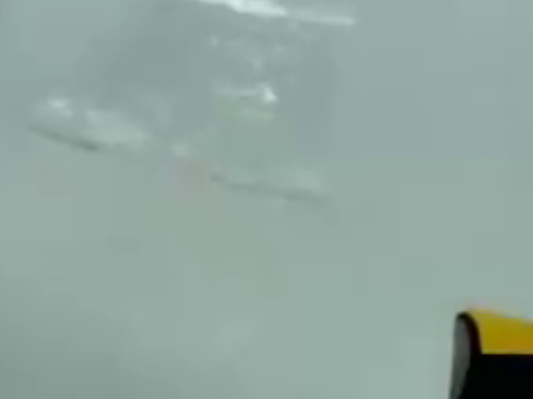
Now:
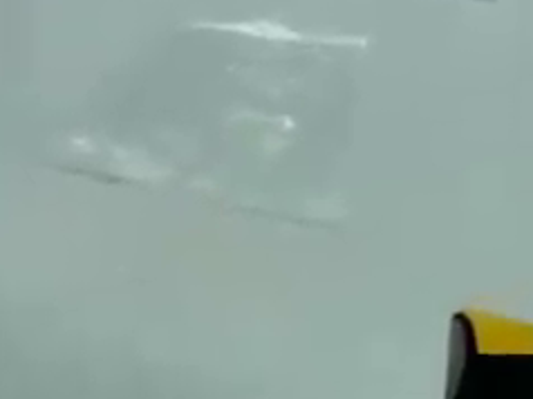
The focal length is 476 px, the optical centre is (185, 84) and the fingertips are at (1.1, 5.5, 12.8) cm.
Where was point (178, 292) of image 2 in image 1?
[157, 266]
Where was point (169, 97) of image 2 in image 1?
[152, 66]
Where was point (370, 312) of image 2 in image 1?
[355, 298]
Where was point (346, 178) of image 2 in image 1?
[330, 156]
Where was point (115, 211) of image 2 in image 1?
[97, 182]
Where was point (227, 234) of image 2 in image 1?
[208, 207]
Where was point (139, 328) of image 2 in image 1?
[118, 302]
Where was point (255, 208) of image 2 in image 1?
[237, 182]
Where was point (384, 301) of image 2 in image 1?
[369, 287]
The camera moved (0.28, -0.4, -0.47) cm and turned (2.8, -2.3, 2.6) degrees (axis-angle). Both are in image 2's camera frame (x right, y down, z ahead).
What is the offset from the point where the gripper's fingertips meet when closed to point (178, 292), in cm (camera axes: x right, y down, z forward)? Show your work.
Same point in image 1: (157, 266)
Lens distortion: too large to triangulate
Estimated depth: about 20.3 cm
Right of the camera: about -0.3 cm
Down from the camera: about 9.5 cm
Offset = (right, down, depth) - fingertips = (-0.3, 9.5, 20.3) - (1.1, 5.5, 12.8) = (-1.4, 4.0, 7.5) cm
Between the fingers? no
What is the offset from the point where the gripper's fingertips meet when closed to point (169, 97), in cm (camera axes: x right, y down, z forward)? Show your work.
Same point in image 1: (152, 66)
Lens distortion: small
With the camera's turn undone = (152, 66) rotated by (-2.8, 2.3, -2.6) degrees = (171, 90)
Disparity in y = 90 - 97 = -7 px, too small to triangulate
Estimated depth: about 34.1 cm
Right of the camera = (x - centre x) * depth / focal length = (169 - 185) * 34.1 / 476 = -1.1 cm
Down from the camera = (y - centre y) * depth / focal length = (97 - 84) * 34.1 / 476 = 0.9 cm
Offset = (right, down, depth) - fingertips = (-1.1, 0.9, 34.1) - (1.1, 5.5, 12.8) = (-2.2, -4.6, 21.3) cm
Between the fingers? no
